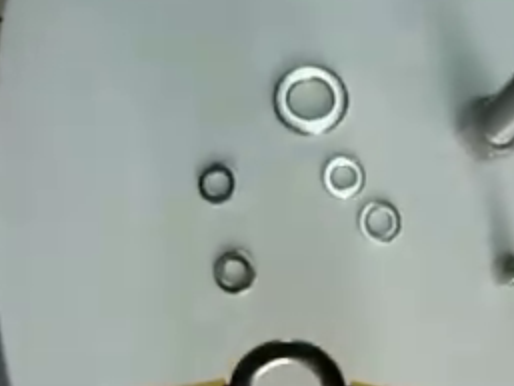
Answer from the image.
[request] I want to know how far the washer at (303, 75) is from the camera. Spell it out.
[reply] Twenty centimetres.
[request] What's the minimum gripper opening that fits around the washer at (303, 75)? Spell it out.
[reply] Three centimetres.
